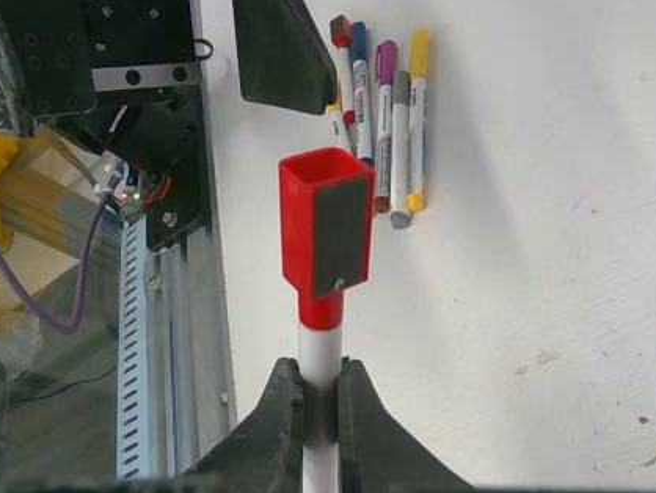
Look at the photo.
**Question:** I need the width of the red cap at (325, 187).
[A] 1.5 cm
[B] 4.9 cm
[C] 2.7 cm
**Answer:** [A] 1.5 cm

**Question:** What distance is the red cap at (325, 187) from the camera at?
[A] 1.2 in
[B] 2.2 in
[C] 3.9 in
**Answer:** [C] 3.9 in

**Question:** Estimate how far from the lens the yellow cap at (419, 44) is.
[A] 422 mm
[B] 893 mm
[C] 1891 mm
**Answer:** [A] 422 mm

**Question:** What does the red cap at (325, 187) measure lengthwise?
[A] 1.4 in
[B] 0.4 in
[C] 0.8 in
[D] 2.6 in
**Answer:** [A] 1.4 in

